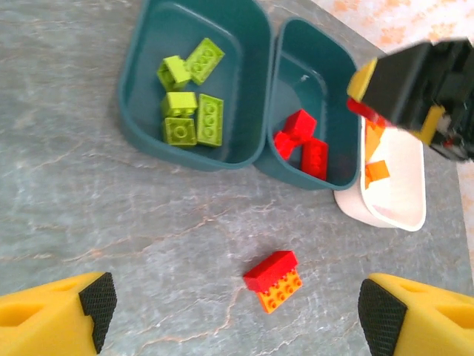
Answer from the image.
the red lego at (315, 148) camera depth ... 438 mm
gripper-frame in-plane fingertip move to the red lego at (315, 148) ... 116 mm right; 78 mm down
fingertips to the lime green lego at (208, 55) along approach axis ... 355 mm
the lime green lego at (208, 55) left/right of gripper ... left
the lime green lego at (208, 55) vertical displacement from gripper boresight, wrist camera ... 51 mm up
